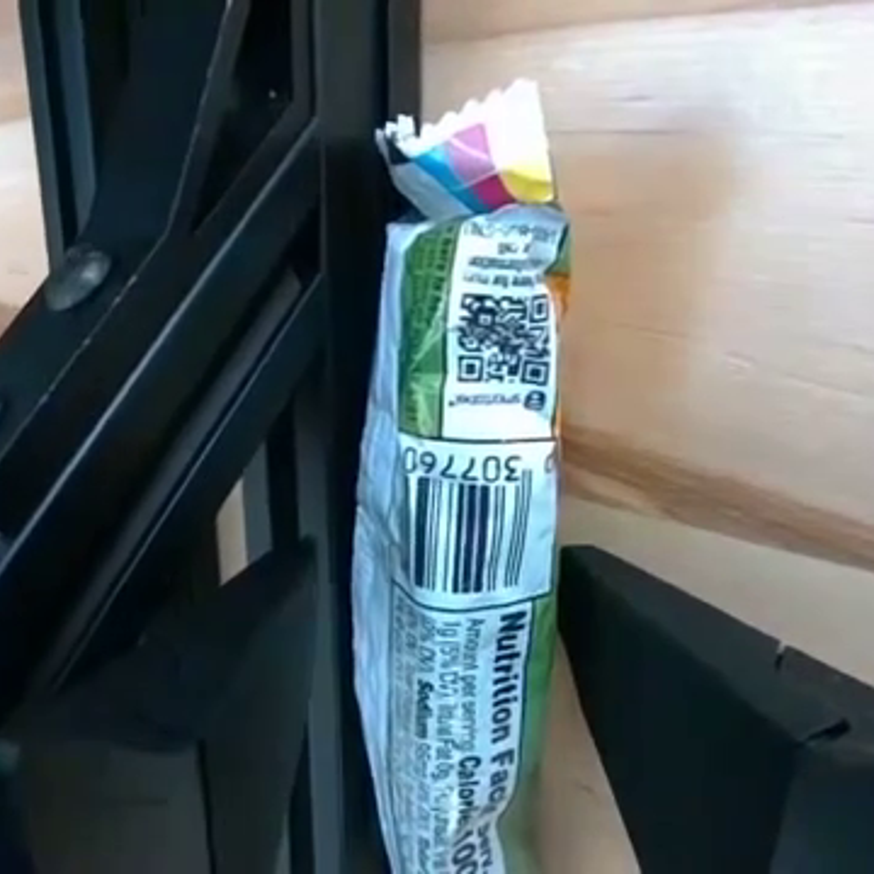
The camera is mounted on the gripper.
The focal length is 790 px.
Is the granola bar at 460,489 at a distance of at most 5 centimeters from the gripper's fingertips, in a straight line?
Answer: Yes.
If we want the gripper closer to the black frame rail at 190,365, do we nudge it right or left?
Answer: Left.
